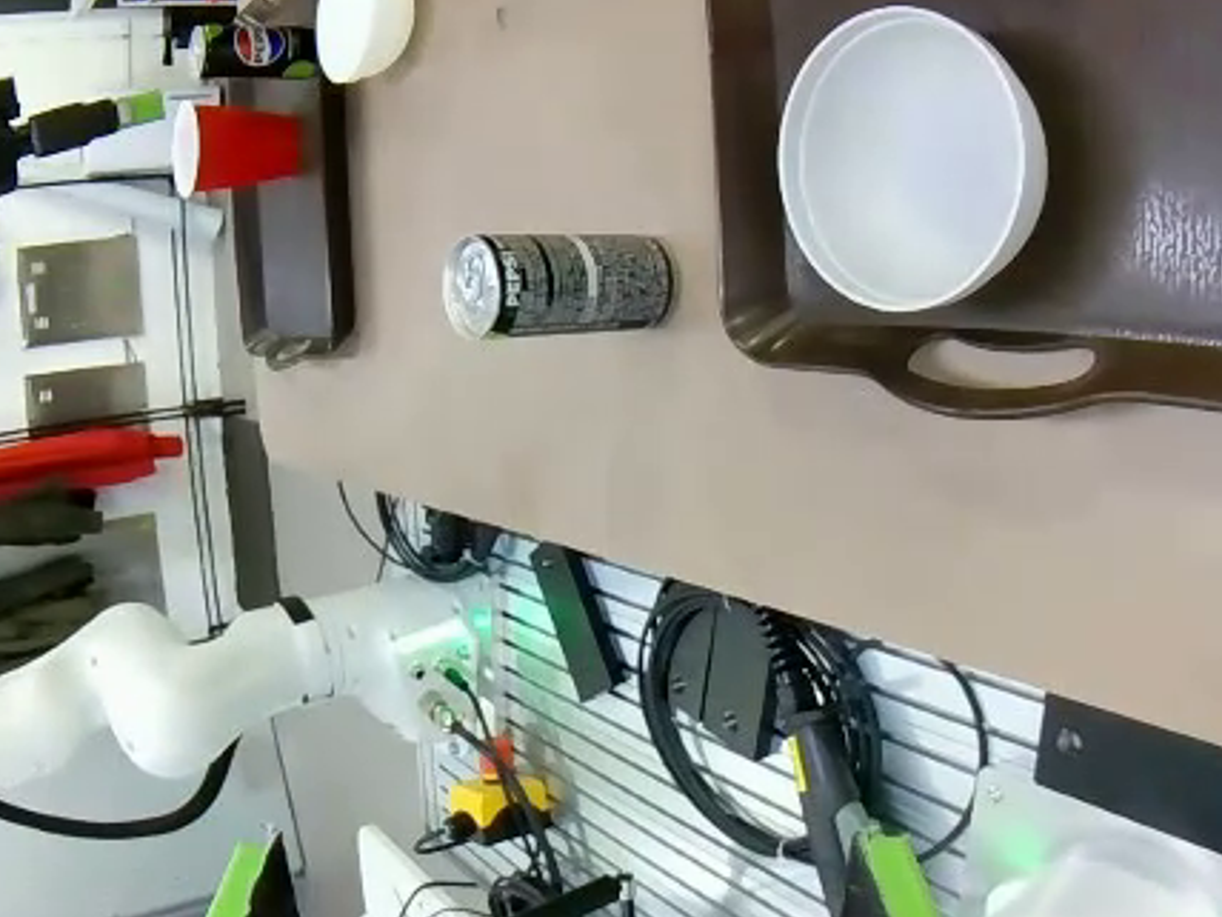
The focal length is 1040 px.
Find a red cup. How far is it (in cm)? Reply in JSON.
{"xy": [229, 144], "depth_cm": 84.8}
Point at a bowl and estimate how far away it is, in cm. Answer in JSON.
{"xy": [915, 164], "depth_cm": 38.5}
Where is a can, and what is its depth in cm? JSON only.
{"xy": [506, 284], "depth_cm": 47.4}
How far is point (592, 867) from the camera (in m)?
1.009
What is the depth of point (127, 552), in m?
4.050
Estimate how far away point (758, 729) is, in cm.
74.2
